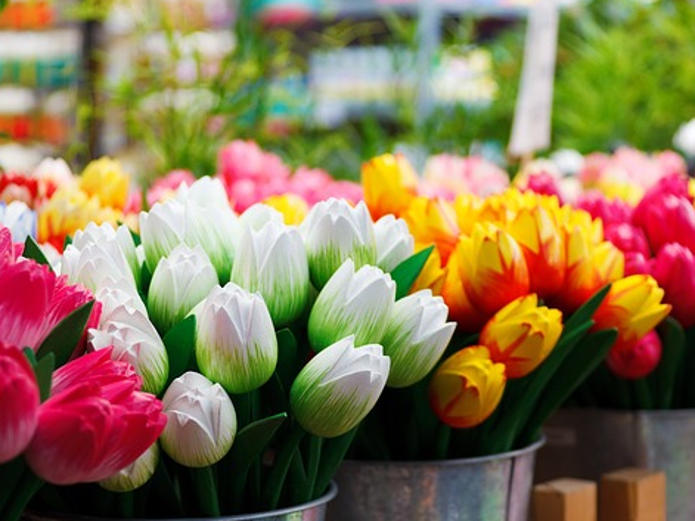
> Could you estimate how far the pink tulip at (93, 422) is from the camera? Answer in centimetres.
Somewhere near 95.7 cm.
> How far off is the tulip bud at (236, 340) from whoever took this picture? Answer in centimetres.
The tulip bud at (236, 340) sits about 108.8 cm away.
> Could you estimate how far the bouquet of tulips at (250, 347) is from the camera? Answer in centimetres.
About 109.2 cm.
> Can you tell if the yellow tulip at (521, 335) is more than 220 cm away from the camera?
no
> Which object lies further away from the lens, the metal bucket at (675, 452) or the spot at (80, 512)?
My answer is the metal bucket at (675, 452).
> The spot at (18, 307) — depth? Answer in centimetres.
It's 98.9 cm away.
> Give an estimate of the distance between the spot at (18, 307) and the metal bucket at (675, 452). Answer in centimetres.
About 68.5 cm.
